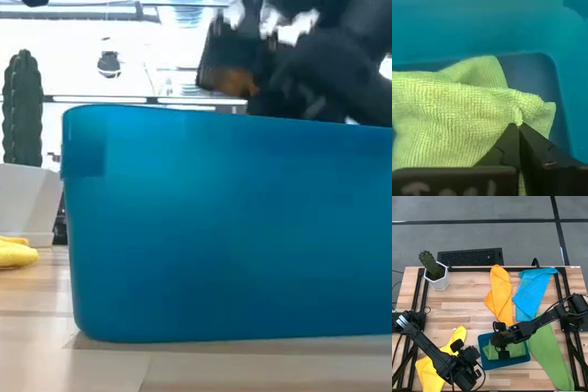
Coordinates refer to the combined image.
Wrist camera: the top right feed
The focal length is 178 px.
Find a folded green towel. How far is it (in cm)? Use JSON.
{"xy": [456, 114], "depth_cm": 10.6}
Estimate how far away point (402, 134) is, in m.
0.113
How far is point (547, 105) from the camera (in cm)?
11.3
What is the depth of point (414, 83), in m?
0.105
